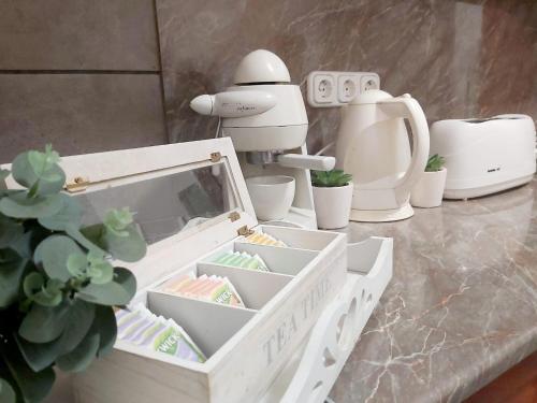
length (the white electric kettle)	23.0 cm
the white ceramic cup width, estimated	7.4 cm
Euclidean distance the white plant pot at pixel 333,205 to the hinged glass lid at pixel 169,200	36.0 cm
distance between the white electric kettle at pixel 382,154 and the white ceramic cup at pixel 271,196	26.2 cm
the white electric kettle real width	16.3 cm
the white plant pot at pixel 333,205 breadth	7.5 cm
